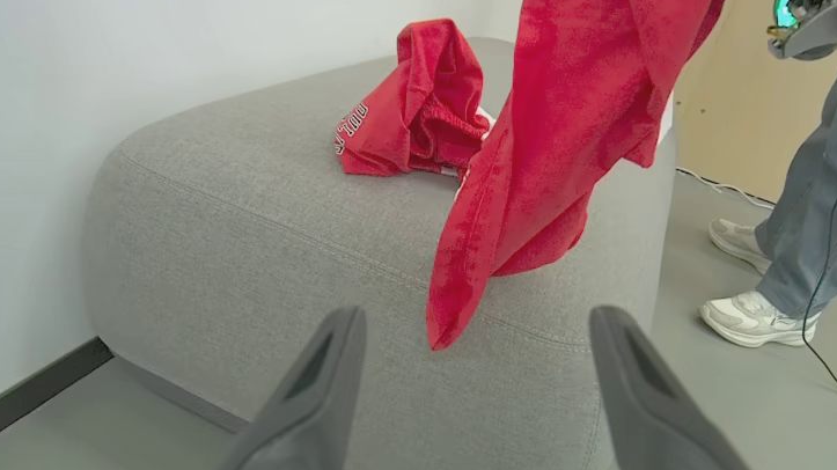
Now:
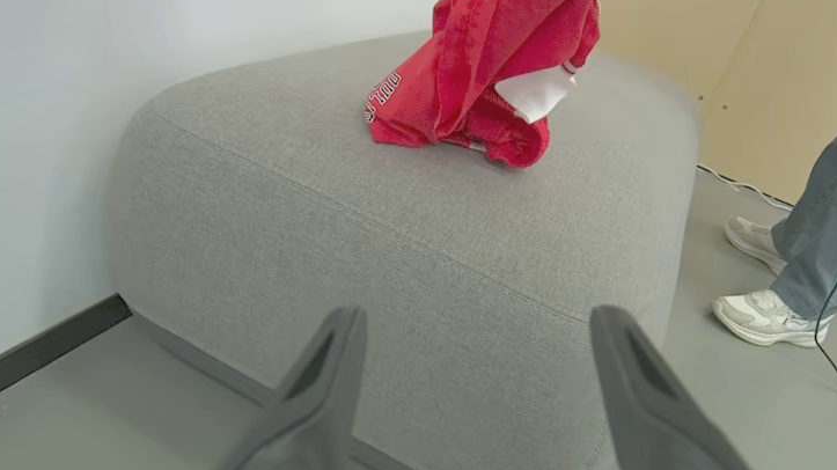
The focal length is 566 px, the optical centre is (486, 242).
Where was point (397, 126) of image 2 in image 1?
[367, 157]
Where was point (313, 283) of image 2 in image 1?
[289, 318]
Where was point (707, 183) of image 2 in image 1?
[689, 186]
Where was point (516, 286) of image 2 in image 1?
[491, 311]
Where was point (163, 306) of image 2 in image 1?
[144, 347]
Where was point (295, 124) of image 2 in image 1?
[265, 160]
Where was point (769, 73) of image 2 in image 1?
[744, 75]
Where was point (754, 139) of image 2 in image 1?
[733, 141]
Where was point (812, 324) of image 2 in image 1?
[799, 323]
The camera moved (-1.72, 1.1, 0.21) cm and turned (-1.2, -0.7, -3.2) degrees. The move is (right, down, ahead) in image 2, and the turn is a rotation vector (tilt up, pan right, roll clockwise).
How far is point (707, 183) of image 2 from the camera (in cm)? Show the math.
Same point in image 1: (689, 186)
Lens distortion: small
Corrected for the turn = (689, 186) rotated by (1.2, 0.7, 3.2) degrees = (700, 185)
Disparity in x = 700 − 707 = -7 px, too small to triangulate
Estimated depth ≈ 168.0 cm
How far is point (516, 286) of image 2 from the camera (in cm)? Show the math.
Same point in image 1: (491, 311)
Lens distortion: small
Corrected for the turn = (491, 311) rotated by (1.2, 0.7, 3.2) degrees = (494, 299)
Disparity in x = 494 − 516 = -22 px
Pixels from centre = 494 − 486 = 8 px
Depth = (focal length × move right − pixels from centre × move ahead) / disparity = (566 × (-1.72) − 8 × 0.21) / (-22) = (-973.52 − 1.68) / (-22) = -975.2 / (-22) = 44.3 cm
